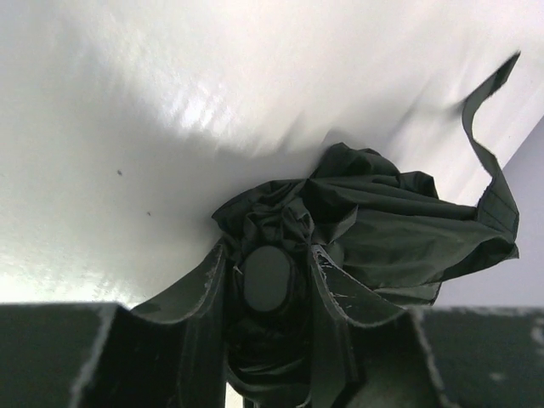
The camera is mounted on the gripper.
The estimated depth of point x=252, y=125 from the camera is 12.2 cm.
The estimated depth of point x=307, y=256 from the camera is 12.7 cm.
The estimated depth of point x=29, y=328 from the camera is 3.3 cm.
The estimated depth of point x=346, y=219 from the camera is 15.3 cm.
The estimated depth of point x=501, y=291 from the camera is 69.1 cm.
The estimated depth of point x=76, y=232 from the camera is 9.7 cm.
